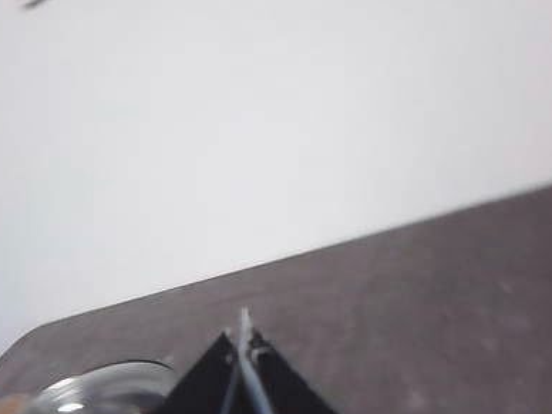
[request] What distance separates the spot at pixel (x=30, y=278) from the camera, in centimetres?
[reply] ~111.9 centimetres
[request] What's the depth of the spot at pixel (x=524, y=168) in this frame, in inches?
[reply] ~31.6 inches
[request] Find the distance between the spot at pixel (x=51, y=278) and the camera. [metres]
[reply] ~1.105 metres
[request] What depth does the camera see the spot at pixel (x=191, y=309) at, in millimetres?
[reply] ~932 millimetres
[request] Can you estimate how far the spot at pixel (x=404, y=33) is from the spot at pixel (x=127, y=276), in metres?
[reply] ~0.587 metres
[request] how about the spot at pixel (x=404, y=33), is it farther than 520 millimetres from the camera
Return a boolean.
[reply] true
